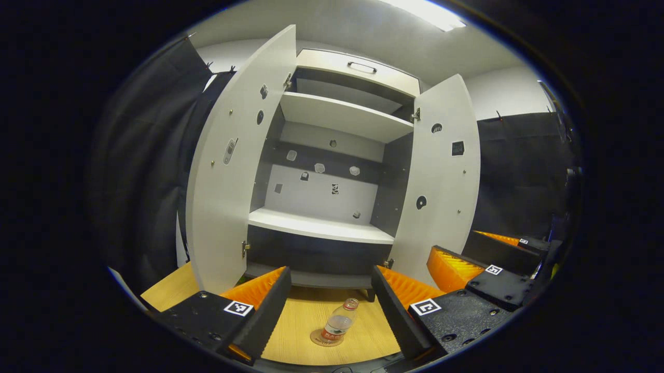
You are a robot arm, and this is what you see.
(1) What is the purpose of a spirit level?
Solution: A spirit level is used to check whether a surface is perfectly horizontal or vertical.
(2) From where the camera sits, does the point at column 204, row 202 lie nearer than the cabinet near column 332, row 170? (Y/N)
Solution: Y
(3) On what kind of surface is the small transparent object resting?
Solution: It is resting on a light wood-toned surface.
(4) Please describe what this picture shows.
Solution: A fisheye view shows an open cabinet with white doors behind a wooden surface holding a small clear object, with black and orange gripper fingers in the foreground.
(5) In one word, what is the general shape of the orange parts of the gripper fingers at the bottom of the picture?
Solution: Triangular
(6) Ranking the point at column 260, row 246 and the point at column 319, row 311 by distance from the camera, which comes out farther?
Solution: the point at column 260, row 246
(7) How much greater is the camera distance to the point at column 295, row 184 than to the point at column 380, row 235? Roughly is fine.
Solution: 19 cm
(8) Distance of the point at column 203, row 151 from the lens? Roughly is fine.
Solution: 17 cm
